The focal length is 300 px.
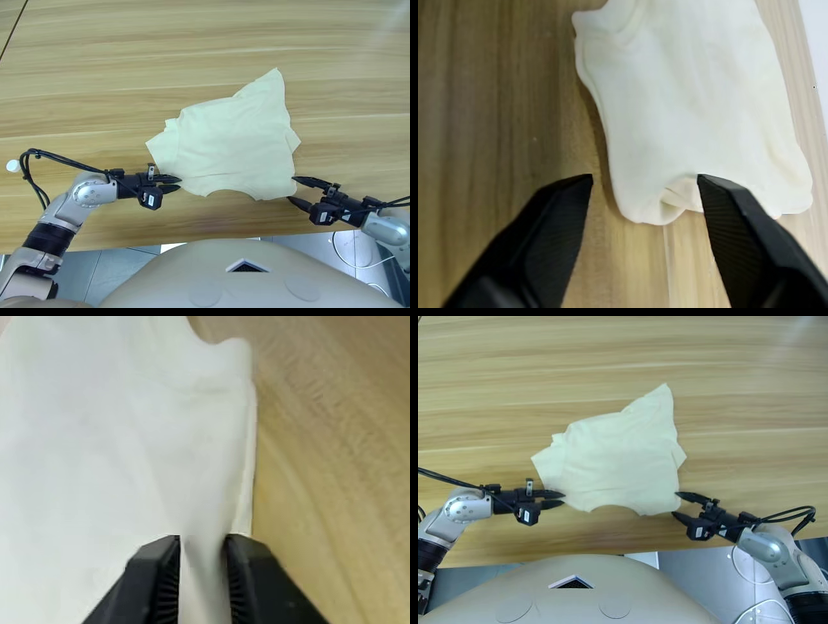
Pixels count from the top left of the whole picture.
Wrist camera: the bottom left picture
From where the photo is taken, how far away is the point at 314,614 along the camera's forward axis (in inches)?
2.35

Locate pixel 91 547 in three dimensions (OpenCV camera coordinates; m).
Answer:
(-0.054, 0.037, 0.140)

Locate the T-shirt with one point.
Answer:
(70, 477)

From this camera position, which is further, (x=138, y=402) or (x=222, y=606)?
(x=138, y=402)

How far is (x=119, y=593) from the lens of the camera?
0.207ft

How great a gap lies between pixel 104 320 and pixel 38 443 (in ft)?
0.277

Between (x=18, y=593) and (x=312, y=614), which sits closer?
(x=312, y=614)

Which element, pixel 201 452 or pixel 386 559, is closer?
pixel 386 559

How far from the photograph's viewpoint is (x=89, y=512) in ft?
0.491

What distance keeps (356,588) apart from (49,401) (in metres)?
0.200

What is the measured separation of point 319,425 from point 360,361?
2.4 centimetres

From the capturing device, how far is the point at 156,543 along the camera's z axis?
3.45 inches

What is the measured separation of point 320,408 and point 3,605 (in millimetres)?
185

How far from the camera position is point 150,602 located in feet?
0.197

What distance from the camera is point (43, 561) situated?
155 millimetres

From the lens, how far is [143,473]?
0.449 feet

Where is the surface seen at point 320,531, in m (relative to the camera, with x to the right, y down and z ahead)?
(0.036, 0.019, 0.095)

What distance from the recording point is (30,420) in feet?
0.669
